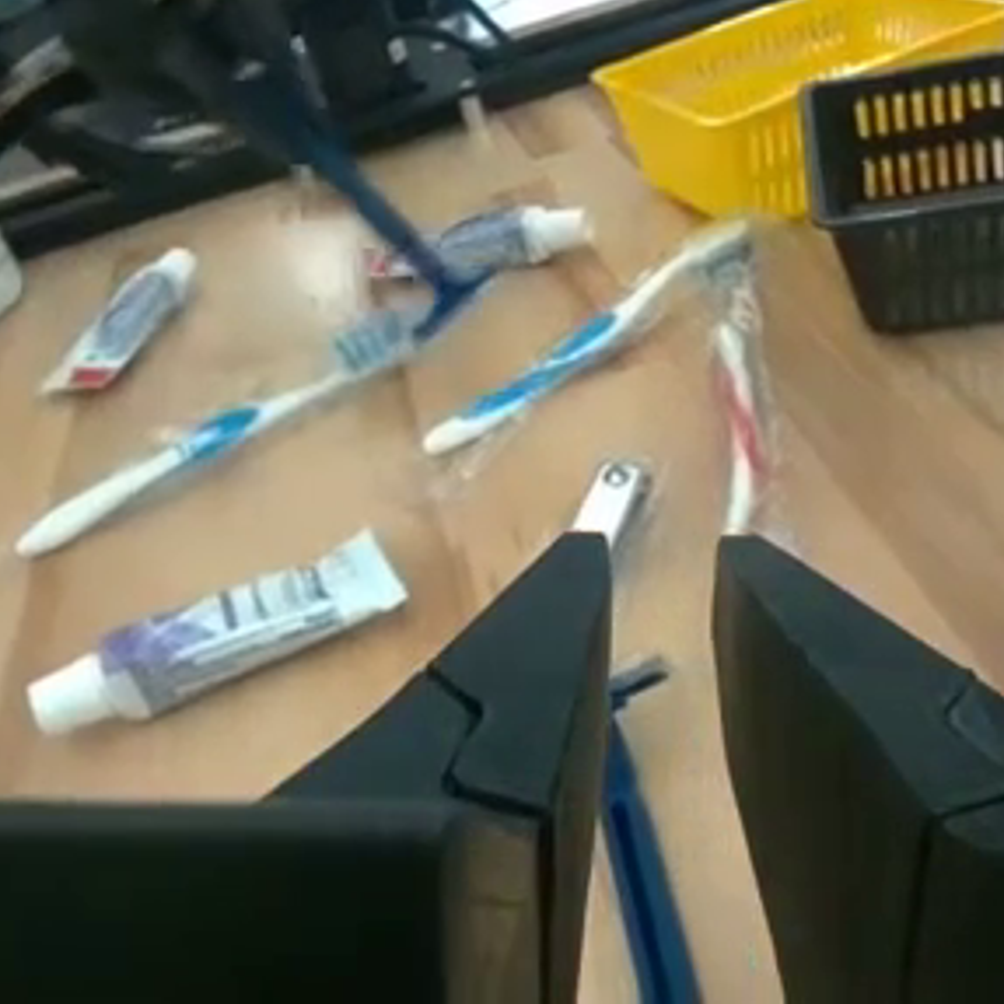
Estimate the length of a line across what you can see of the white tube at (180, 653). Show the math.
Actual span ≈ 9.9 cm
Endpoints: (35, 719), (385, 561)
Span in the image = √((385 - 35)² + (719 - 561)²) = 384 px
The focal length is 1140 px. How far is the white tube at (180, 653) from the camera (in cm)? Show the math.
Distance from the camera = focal length · actual span / span in the image = 1140 · 9.9 / 384 = 29.4 cm
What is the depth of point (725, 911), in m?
0.224
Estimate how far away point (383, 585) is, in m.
0.317
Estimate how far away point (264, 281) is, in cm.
54.6
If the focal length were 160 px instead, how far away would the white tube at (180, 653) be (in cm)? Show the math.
Distance from the camera = focal length · actual span / span in the image = 160 · 9.9 / 384 = 4.1 cm
